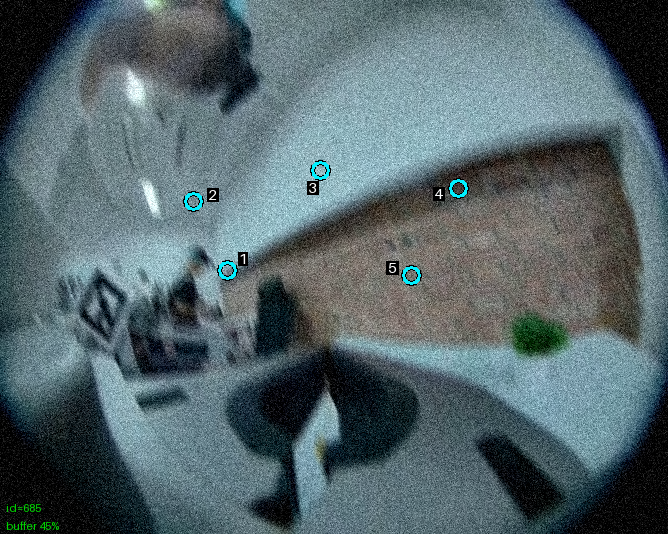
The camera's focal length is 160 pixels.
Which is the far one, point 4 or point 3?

point 3

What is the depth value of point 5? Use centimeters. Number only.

60.8

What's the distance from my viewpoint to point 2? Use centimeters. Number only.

263.3

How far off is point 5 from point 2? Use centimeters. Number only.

421.2

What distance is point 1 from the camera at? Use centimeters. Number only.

226.8

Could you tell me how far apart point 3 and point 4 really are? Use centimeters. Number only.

65.9

